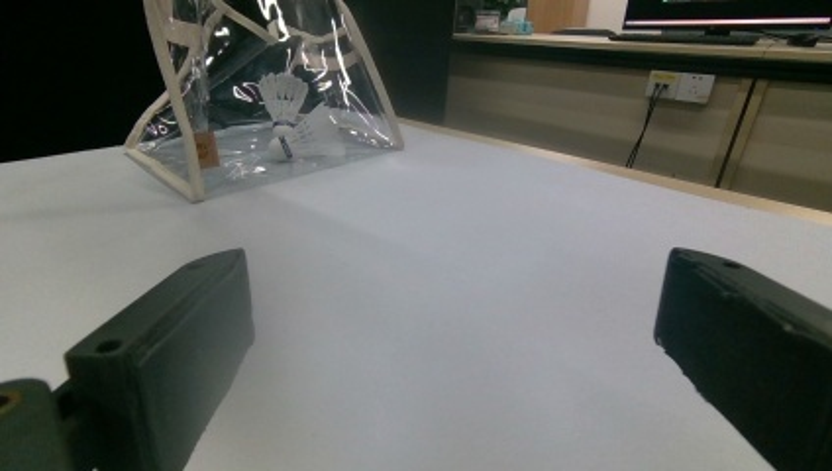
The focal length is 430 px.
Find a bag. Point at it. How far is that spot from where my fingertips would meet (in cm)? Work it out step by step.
Where the fingertips would meet: pixel (449, 259), depth ≈ 11.2 cm
Bag: pixel (273, 110), depth ≈ 42.4 cm
Forward = object depth − fingertip depth = 42.4 − 11.2 = 31.2 cm
Right of the fingertips ≈ -15.0 cm
Down from the fingertips ≈ -13.0 cm
Total distance = √(forward² + right² + down²) = √(31.2² + (-15.0)² + (-13.0)²) = 37.0 cm
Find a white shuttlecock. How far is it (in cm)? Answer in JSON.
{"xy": [311, 140], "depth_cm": 45.8}
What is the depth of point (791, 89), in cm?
114.1
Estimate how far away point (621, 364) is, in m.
0.202
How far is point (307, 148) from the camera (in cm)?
45.6
